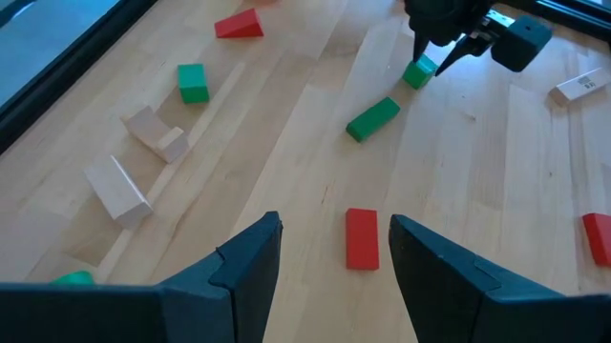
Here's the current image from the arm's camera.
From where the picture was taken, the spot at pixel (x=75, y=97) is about 34.9 cm away.
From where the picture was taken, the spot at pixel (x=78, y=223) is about 28.9 cm away.
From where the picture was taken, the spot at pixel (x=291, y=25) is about 46.4 cm away.
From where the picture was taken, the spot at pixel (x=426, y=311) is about 7.9 cm away.
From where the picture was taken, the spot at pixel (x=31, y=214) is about 28.6 cm away.
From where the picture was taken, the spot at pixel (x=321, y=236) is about 32.3 cm away.
